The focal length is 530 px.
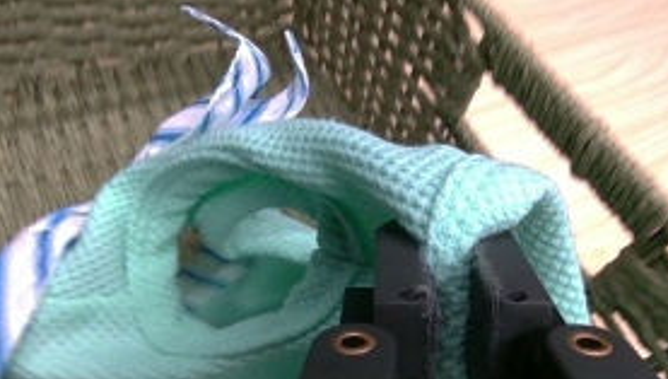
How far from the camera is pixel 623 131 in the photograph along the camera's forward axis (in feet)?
1.11

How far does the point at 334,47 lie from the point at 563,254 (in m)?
0.22

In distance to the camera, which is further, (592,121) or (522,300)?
(592,121)

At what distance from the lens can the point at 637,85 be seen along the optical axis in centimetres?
37.4

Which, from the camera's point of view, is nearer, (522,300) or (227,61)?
(522,300)

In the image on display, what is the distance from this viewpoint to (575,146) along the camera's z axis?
15.6 cm

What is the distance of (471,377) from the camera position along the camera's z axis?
8.5 cm

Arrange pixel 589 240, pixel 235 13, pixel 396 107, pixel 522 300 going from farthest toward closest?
1. pixel 235 13
2. pixel 589 240
3. pixel 396 107
4. pixel 522 300

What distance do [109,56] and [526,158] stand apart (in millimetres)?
240

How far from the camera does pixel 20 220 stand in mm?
238

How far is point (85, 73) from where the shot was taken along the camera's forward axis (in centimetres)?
29.5

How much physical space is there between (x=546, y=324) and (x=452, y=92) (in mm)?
151

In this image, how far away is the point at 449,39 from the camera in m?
0.20

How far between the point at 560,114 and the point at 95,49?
23.7cm

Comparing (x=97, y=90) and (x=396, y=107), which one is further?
(x=97, y=90)

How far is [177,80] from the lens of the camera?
0.991ft

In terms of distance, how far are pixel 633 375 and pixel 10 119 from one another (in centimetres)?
29.1

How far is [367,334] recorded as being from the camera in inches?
2.80

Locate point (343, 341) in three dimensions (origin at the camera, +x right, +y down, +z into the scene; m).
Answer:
(0.001, 0.021, 0.071)

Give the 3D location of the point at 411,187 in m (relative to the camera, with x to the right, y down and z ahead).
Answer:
(0.014, 0.000, 0.096)

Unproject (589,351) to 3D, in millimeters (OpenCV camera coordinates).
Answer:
(34, 21, 65)

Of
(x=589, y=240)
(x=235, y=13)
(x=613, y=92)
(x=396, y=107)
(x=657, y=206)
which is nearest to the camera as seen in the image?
(x=657, y=206)

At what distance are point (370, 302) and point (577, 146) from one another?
0.337 ft
